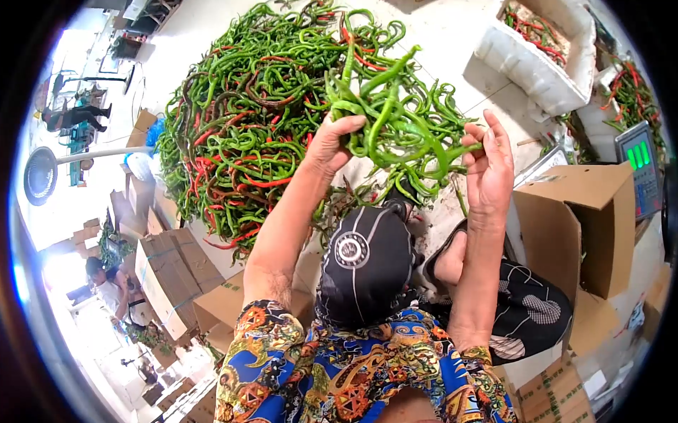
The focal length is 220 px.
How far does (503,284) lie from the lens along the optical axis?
32.4 cm

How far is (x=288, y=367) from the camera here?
0.620ft

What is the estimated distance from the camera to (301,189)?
34.3 centimetres

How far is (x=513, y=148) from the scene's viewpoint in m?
0.491

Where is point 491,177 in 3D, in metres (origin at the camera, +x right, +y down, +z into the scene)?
(0.192, -0.044, 0.226)

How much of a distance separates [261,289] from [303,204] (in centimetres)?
14.8

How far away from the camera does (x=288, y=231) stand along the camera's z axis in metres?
0.341

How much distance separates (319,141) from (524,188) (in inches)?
19.31

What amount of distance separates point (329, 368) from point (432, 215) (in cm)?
52.5

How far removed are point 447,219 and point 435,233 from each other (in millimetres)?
57

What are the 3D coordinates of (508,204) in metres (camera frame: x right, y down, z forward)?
(0.220, -0.010, 0.223)

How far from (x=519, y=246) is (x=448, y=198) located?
265 millimetres

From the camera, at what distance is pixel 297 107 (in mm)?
558

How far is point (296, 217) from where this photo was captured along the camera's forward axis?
34.5 cm

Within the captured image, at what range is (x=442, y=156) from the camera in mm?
239

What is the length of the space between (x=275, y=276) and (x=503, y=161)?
37.0cm

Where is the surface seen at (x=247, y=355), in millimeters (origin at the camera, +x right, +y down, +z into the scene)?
(-102, 159, 187)

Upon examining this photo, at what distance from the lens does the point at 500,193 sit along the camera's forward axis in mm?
222
